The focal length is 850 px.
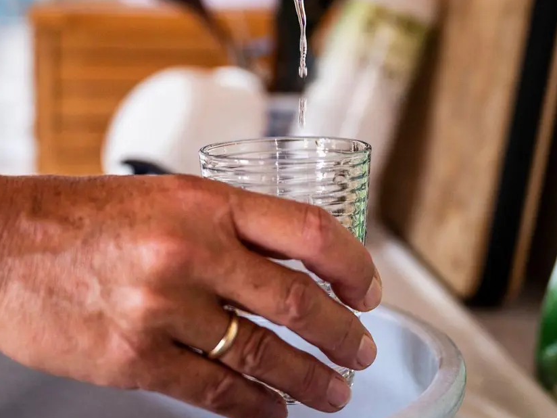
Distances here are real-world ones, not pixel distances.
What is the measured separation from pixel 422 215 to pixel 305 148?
0.52 meters

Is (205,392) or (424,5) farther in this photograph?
(424,5)

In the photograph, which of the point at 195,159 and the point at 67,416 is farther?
the point at 195,159

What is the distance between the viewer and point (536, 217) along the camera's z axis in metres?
0.81

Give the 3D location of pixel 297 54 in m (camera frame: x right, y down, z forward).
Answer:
(0.03, -0.21, 1.16)

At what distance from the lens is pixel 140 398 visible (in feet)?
1.52

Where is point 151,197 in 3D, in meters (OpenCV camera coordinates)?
(-0.04, 0.00, 0.29)

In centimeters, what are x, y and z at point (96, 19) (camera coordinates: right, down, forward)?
(-33, -34, 154)

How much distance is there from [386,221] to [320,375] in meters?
0.75

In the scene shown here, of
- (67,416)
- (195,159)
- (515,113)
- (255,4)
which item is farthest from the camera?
(255,4)

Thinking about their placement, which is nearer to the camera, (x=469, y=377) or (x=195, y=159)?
(x=469, y=377)

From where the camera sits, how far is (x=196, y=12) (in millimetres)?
1066

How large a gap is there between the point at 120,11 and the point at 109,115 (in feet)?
1.14

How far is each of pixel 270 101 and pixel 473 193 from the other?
1.30 feet

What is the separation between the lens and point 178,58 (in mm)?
1630

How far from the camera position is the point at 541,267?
0.82 meters

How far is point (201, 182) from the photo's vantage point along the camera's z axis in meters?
0.30

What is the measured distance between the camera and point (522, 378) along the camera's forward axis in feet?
1.86

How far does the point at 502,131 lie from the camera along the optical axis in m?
0.70

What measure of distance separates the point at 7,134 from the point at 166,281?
2449 millimetres

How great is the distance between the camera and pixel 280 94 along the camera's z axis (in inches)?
45.5

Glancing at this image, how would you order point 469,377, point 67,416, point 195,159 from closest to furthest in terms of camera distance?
point 67,416 < point 469,377 < point 195,159

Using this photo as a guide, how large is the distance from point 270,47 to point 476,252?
2.44 ft
